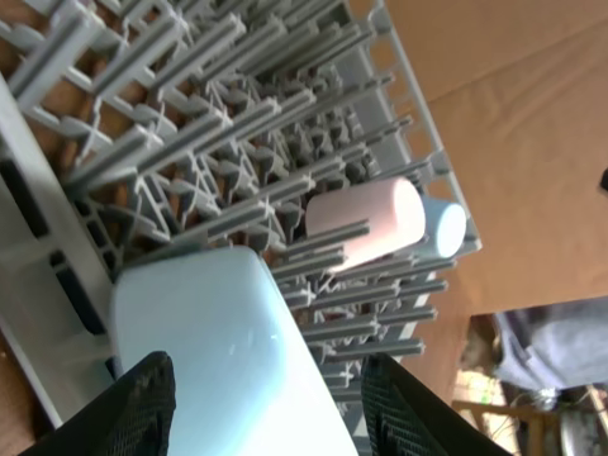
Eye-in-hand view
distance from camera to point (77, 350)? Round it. 15 cm
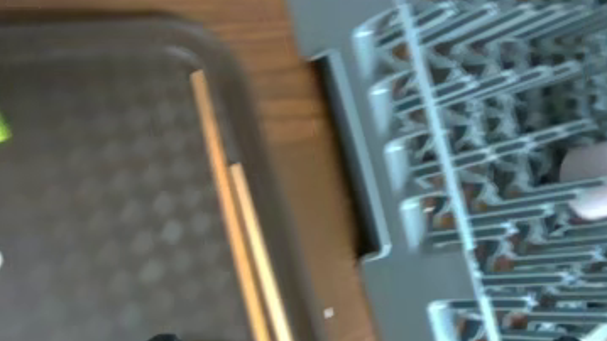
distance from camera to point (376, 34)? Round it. 35 cm
